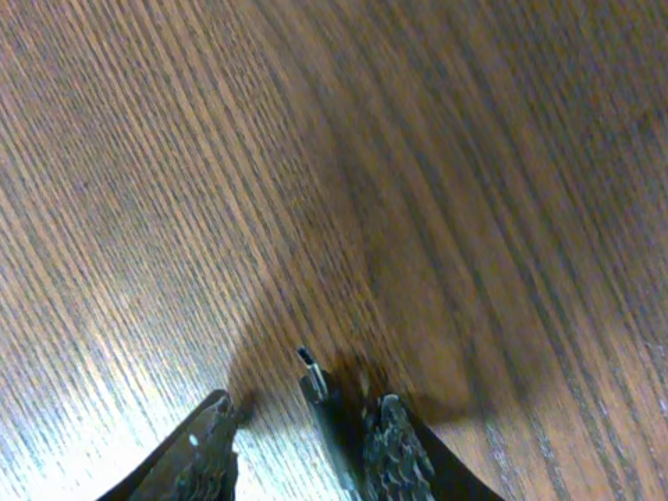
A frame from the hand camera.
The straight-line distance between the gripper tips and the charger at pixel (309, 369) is 1.2 centimetres.
